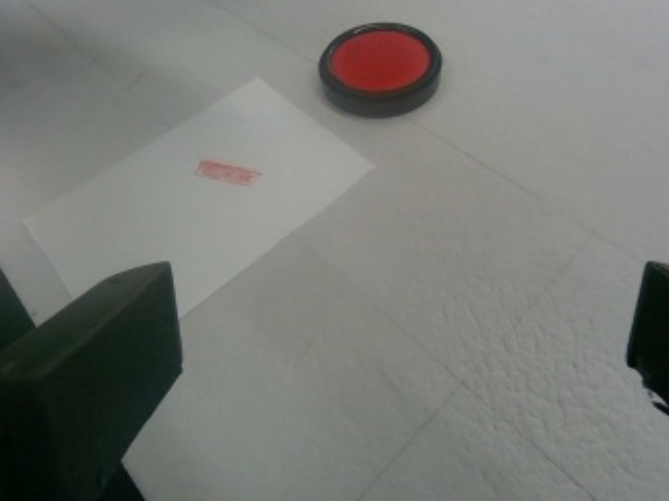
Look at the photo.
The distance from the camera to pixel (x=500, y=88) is twenty-five centimetres.
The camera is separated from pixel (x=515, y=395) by sixteen centimetres.
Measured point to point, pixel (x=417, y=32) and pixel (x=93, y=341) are twenty-five centimetres apart.
